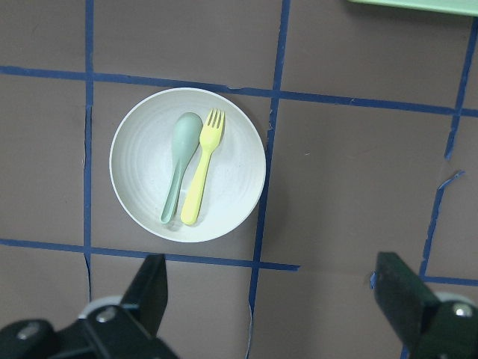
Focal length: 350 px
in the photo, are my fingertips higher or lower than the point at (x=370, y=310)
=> higher
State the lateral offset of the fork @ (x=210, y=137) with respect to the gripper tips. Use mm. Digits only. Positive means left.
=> 62
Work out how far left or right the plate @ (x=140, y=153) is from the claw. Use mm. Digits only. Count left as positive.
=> 154
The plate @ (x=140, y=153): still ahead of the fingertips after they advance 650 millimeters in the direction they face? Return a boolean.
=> false
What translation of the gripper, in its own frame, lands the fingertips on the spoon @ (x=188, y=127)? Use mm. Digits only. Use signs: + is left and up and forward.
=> 89, 43, 293
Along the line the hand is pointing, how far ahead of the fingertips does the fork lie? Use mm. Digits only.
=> 291
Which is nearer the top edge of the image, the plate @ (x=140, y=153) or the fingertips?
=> the plate @ (x=140, y=153)
